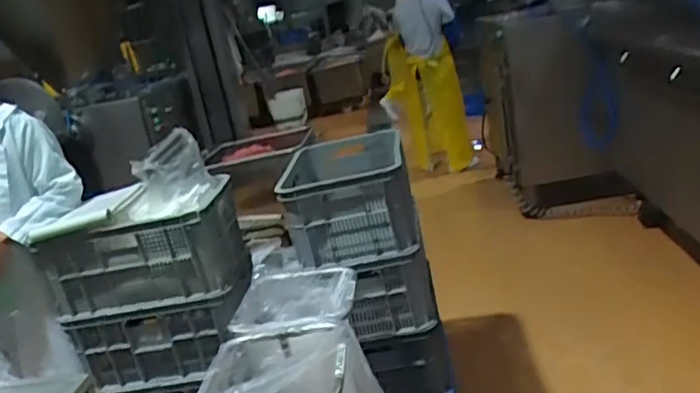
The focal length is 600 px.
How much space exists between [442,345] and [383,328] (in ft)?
0.63

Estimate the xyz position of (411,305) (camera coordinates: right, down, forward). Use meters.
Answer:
(0.177, 0.316, 1.744)

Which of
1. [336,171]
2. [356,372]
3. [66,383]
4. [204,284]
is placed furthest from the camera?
[336,171]

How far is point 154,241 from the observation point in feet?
5.46

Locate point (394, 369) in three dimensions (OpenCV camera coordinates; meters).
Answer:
(0.133, 0.515, 1.793)

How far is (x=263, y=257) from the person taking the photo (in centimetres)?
272.7

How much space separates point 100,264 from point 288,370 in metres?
0.75

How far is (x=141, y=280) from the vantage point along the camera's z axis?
65.89 inches

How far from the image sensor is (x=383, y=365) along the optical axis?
178.7 centimetres

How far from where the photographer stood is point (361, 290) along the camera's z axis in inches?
67.89

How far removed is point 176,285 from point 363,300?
525 millimetres

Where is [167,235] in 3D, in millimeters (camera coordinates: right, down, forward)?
(-503, 108, 1660)

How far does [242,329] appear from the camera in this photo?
1.46 m

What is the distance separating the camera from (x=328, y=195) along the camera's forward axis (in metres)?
1.65

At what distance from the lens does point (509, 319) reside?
2.61 meters

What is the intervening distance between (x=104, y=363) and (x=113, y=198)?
19.76 inches

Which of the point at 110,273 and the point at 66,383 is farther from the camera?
the point at 110,273

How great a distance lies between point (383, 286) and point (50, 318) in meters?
1.04

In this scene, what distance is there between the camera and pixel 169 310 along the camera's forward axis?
1657 millimetres

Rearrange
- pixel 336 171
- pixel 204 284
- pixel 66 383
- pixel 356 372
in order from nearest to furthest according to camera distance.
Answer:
pixel 66 383 < pixel 356 372 < pixel 204 284 < pixel 336 171

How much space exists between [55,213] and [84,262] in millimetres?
304

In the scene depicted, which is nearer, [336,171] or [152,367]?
[152,367]

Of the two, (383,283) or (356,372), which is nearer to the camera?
(356,372)
